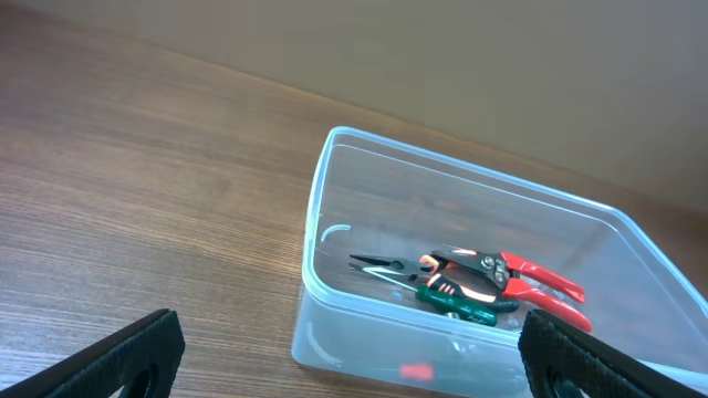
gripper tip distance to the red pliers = 304 millimetres
